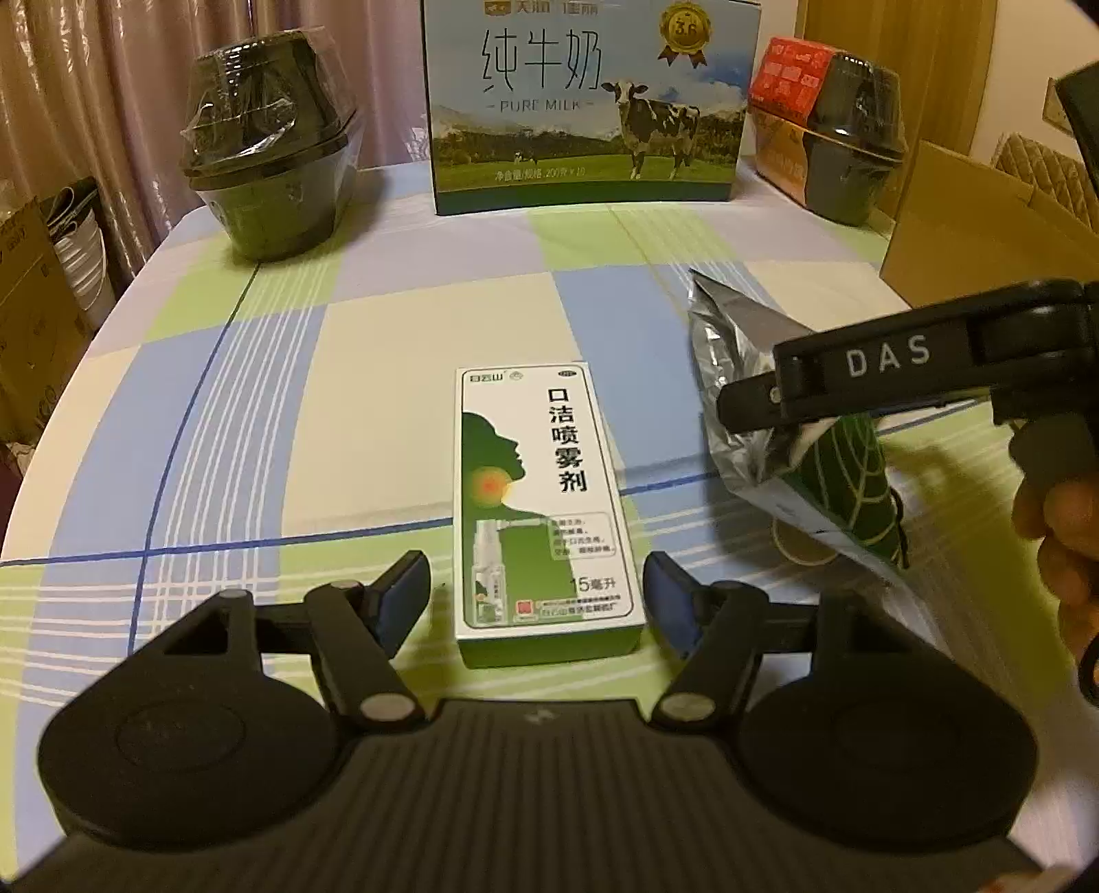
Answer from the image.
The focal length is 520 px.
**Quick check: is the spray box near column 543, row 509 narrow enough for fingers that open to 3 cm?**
no

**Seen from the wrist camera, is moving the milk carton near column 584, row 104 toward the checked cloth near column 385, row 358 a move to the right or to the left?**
left

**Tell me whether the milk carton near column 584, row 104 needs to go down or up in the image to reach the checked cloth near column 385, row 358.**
down

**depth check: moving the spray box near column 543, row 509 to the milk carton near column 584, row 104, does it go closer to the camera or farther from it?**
farther

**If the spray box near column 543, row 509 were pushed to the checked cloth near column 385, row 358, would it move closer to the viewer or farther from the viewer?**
farther

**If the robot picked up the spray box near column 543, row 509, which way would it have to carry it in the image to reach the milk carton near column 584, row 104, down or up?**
up

